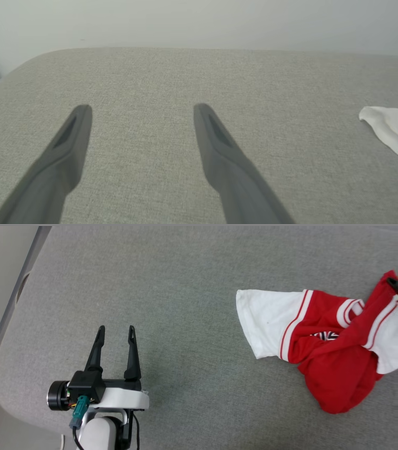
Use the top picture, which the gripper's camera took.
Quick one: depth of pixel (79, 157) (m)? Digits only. 0.080
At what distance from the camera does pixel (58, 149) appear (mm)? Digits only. 75
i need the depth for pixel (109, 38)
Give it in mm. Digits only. 618
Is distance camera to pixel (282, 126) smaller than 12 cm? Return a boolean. False
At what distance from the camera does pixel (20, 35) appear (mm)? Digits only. 632
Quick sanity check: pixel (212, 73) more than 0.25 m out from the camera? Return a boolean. True
